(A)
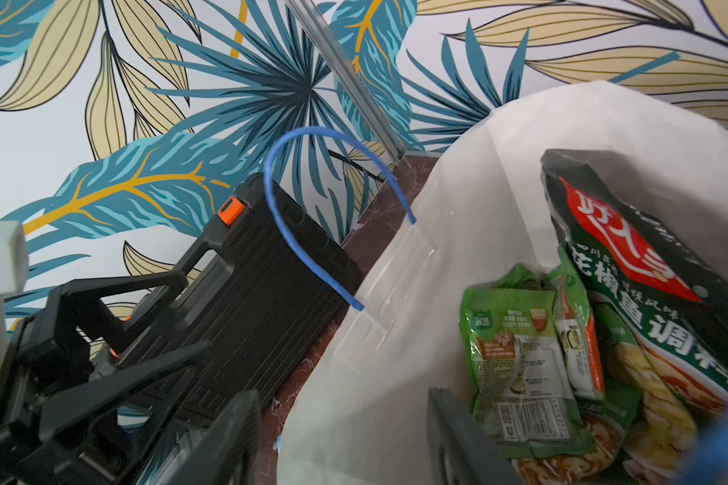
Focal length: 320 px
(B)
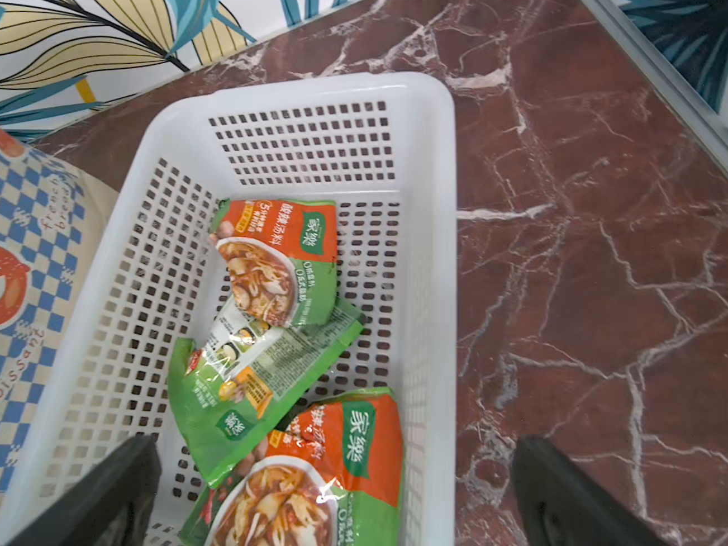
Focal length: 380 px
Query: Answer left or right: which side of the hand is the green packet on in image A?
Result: right
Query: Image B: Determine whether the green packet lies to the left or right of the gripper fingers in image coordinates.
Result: left
